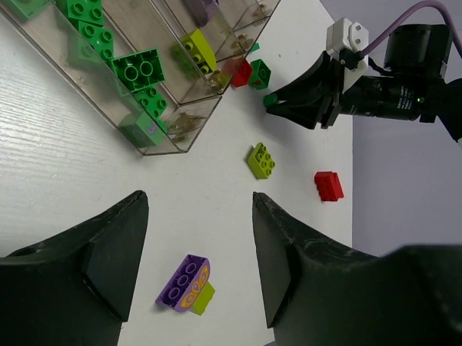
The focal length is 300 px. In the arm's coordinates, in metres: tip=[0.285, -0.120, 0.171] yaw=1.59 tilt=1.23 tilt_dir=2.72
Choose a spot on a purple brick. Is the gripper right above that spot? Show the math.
Purple brick: at (179, 295)
Going straight down, the gripper lands at: (61, 201)
Gap right in the image ≈ 0.116 m
Gap up in the image ≈ -0.096 m
Image right, in the arm's axes = (cos(yaw), sin(yaw)) = (cos(1.59), sin(1.59)) = (-0.019, 1.000)
Image up, in the arm's axes = (-sin(yaw), cos(yaw)) = (-1.000, -0.019)
Move = gap right × image right + gap up × image up = 0.116 × (-0.019, 1.000) + (-0.096) × (-1.000, -0.019) = (0.094, 0.118) m
New position = tip + move = (0.285, -0.120) + (0.094, 0.118) = (0.379, -0.002) m
Length of the move = √(0.094² + 0.118²) = 0.151 m
Lined up (within 0.02 m)? 0.151 ≥ 0.02, so no
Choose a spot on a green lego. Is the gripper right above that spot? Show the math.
Green lego: at (260, 163)
Going straight down, the gripper lands at: (61, 201)
Gap right in the image ≈ 0.269 m
Gap up in the image ≈ 0.058 m
Image right, in the arm's axes = (cos(yaw), sin(yaw)) = (cos(1.59), sin(1.59)) = (-0.019, 1.000)
Image up, in the arm's axes = (-sin(yaw), cos(yaw)) = (-1.000, -0.019)
Move = gap right × image right + gap up × image up = 0.269 × (-0.019, 1.000) + 0.058 × (-1.000, -0.019) = (-0.063, 0.268) m
New position = tip + move = (0.285, -0.120) + (-0.063, 0.268) = (0.222, 0.148) m
Length of the move = √((-0.063)² + 0.268²) = 0.275 m
Lined up (within 0.02 m)? 0.275 ≥ 0.02, so no
